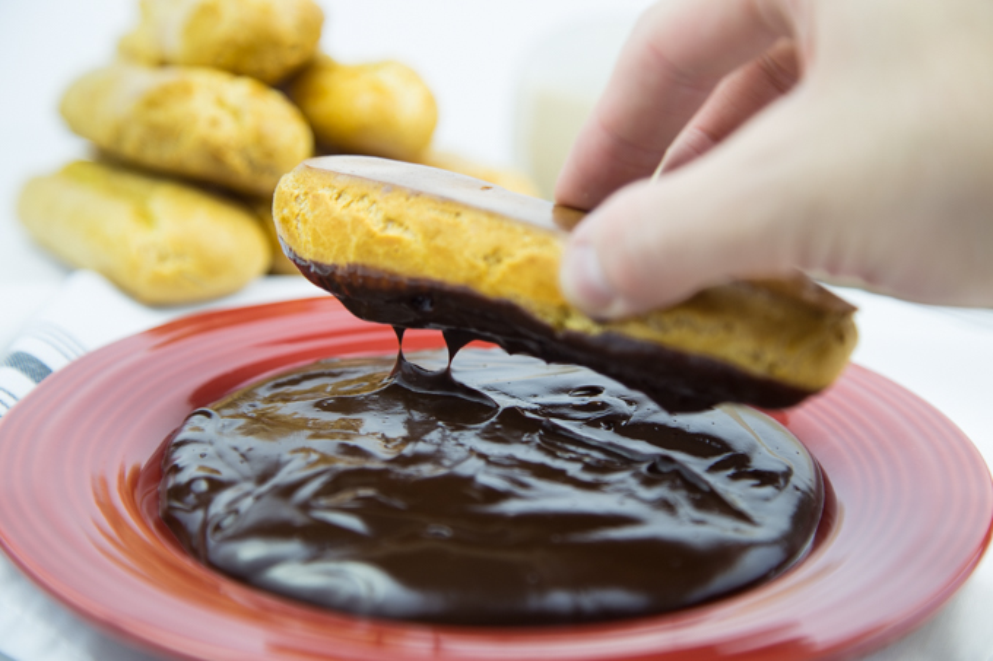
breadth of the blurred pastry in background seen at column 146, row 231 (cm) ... 4.2
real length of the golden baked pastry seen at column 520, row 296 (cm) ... 12.6
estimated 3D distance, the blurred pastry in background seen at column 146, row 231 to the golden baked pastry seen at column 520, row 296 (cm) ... 21.8
